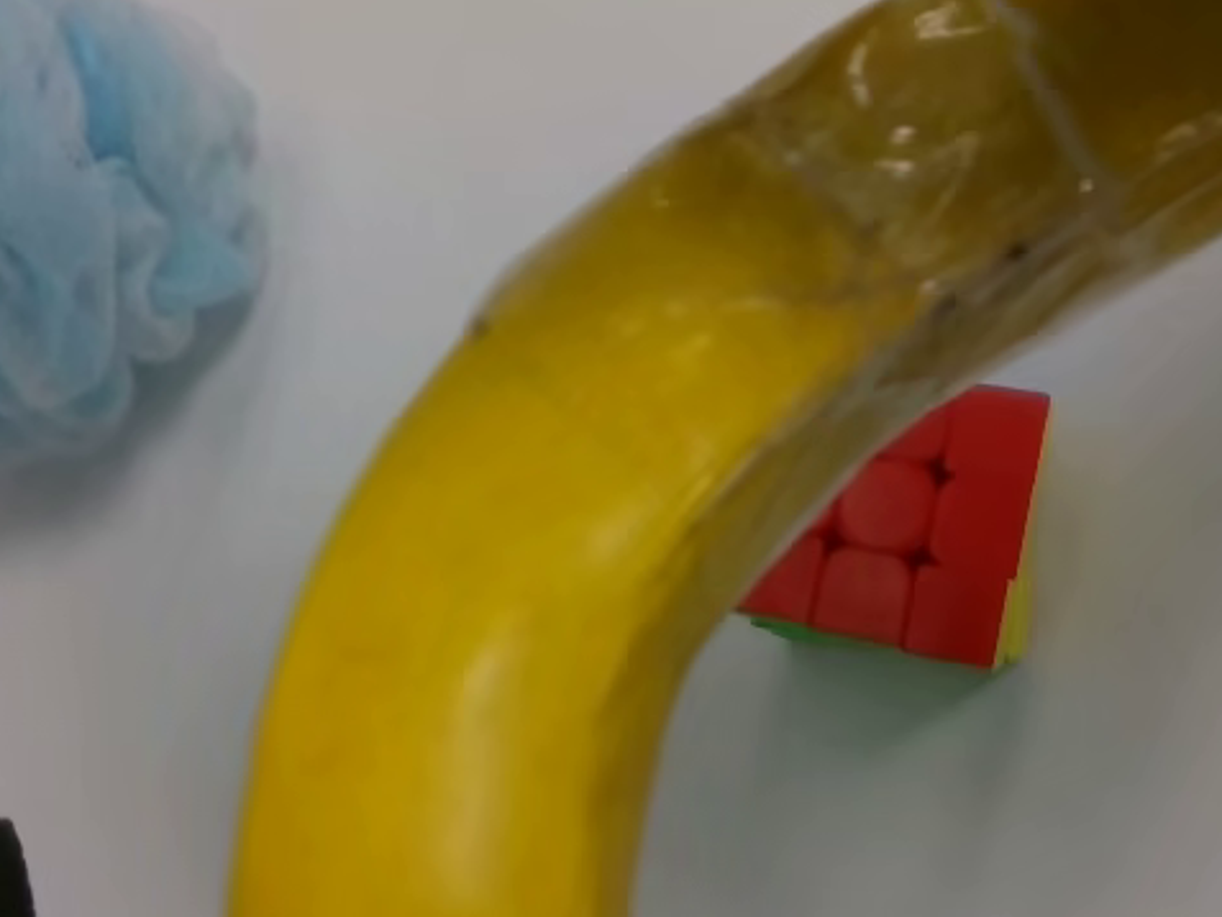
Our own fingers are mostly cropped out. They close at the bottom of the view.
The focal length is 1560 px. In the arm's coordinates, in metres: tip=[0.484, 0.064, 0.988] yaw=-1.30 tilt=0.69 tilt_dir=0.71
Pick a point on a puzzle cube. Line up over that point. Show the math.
Puzzle cube: pixel (915, 559)
Spot straight below the gripper: (1025, 864)
Offset right in the image ≈ -0.011 m
Offset up in the image ≈ 0.059 m
Image right, in the arm's axes = (cos(yaw), sin(yaw)) = (cos(-1.30), sin(-1.30)) = (0.267, -0.964)
Image up, in the arm's axes = (-sin(yaw), cos(yaw)) = (0.964, 0.267)
Move = offset right * image right + offset up * image up = -0.011 * (0.267, -0.964) + 0.059 * (0.964, 0.267) = (0.054, 0.026) m
Target = tip + move = (0.484, 0.064) + (0.054, 0.026) = (0.538, 0.090) m
Length of the move = sqrt(0.054^2 + 0.026^2) = 0.060 m
Lined up before moving (within 0.02 m)? 0.060 >= 0.02, so no
